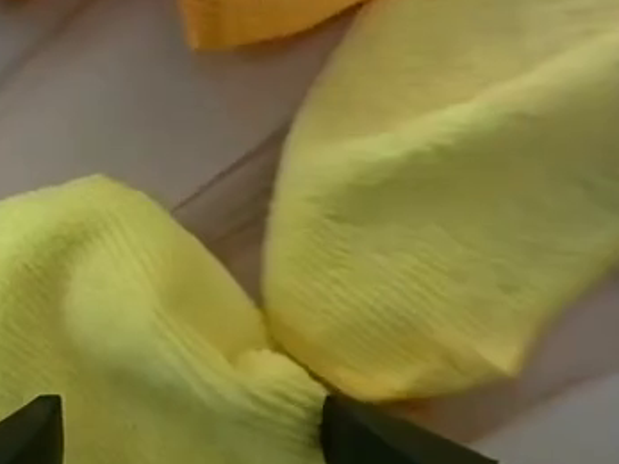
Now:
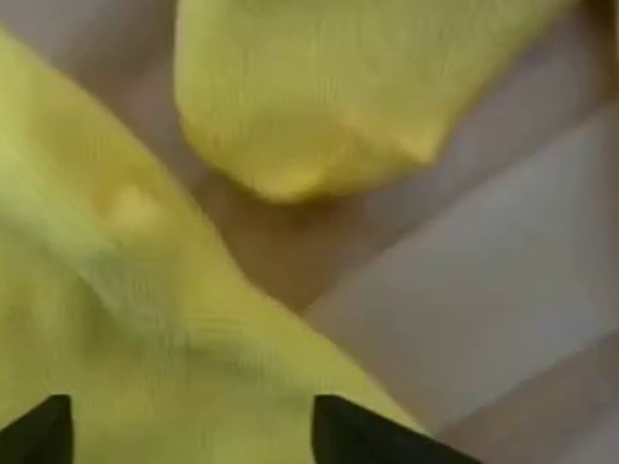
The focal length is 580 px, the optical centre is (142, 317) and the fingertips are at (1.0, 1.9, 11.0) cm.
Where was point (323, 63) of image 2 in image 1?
[415, 279]
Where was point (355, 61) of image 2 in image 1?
[445, 279]
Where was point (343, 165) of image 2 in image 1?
[429, 373]
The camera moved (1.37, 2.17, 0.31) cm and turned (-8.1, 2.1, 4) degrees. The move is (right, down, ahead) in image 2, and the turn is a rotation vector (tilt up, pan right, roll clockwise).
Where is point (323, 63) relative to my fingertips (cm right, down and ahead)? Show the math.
Same point in image 1: (415, 279)
Lens distortion: small
With the camera's turn undone = (415, 279) rotated by (8.1, -2.1, -4) degrees = (389, 178)
Disparity in y = 178 - 63 = 115 px
Pixels from centre = 178 - 317 = -139 px
Depth = (focal length · move down - pixels from centre · move ahead) / disparity = (580 · 2.17 - (-139) · 0.31) / 115 = (1258.6 - (-43.09)) / 115 = 1301.69 / 115 = 11.3 cm
Right of the camera = (x - centre x) · depth / focal length = (323 - 142) · 11.3 / 580 = 3.5 cm
Down from the camera = (y - centre y) · depth / focal length = (63 - 317) · 11.3 / 580 = -4.9 cm
From the fingertips = (right, down, depth) - fingertips = (3.5, -4.9, 11.3) - (1.0, 1.9, 11.0) = (2.5, -6.8, 0.3) cm
Between the fingers? no
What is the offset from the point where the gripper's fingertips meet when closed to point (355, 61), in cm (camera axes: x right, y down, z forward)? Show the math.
Same point in image 1: (445, 279)
Lens distortion: small
With the camera's turn undone = (445, 279) rotated by (8.1, -2.1, -4) degrees = (418, 176)
Disparity in y = 176 - 61 = 115 px
Pixels from centre = 176 - 317 = -141 px
Depth = (focal length · move down - pixels from centre · move ahead) / disparity = (580 · 2.17 - (-141) · 0.31) / 115 = (1258.6 - (-43.71)) / 115 = 1302.31 / 115 = 11.3 cm
Right of the camera = (x - centre x) · depth / focal length = (355 - 142) · 11.3 / 580 = 4.1 cm
Down from the camera = (y - centre y) · depth / focal length = (61 - 317) · 11.3 / 580 = -5.0 cm
From the fingertips = (right, down, depth) - fingertips = (4.1, -5.0, 11.3) - (1.0, 1.9, 11.0) = (3.1, -6.9, 0.3) cm
Between the fingers? no
